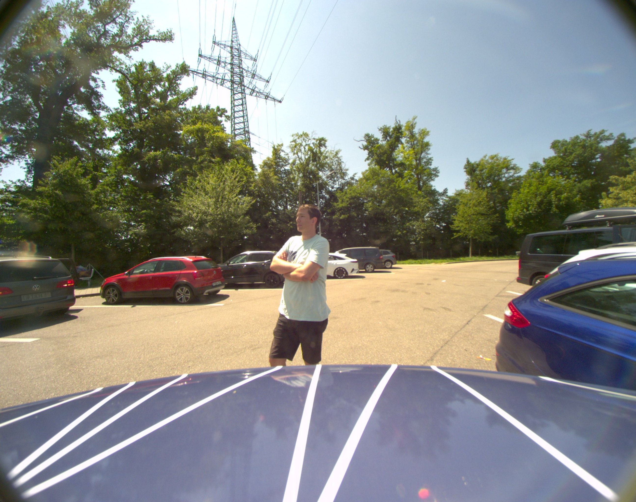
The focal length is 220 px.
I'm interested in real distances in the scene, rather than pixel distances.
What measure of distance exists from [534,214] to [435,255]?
41.3 ft

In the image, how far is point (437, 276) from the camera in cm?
1280

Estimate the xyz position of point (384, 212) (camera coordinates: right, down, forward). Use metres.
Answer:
(7.91, -4.91, 27.08)

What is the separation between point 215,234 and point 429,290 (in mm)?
15460

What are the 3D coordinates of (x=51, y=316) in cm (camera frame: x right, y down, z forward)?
(-648, 154, 541)

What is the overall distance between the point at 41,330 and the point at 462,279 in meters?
15.2

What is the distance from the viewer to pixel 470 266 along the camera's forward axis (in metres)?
18.3

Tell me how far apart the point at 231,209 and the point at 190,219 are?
2936 mm

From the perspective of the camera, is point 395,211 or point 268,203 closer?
point 268,203

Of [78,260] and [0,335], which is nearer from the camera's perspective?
[0,335]

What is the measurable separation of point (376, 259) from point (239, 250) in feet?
44.2

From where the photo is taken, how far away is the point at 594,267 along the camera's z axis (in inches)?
131

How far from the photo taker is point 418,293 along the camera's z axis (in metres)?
8.10

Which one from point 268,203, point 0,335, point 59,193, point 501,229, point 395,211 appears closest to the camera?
point 0,335

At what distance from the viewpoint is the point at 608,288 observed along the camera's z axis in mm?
1430

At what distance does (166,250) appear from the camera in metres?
20.2

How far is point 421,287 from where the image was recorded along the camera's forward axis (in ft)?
30.8

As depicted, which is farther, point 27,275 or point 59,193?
point 59,193

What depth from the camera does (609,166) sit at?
143 feet

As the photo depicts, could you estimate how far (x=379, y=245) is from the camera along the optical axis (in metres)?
30.4

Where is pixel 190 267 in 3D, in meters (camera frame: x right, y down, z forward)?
(-4.08, 0.46, 7.06)

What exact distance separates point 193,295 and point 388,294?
6.43 meters

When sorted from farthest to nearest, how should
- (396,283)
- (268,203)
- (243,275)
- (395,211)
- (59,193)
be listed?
(395,211) → (268,203) → (59,193) → (396,283) → (243,275)
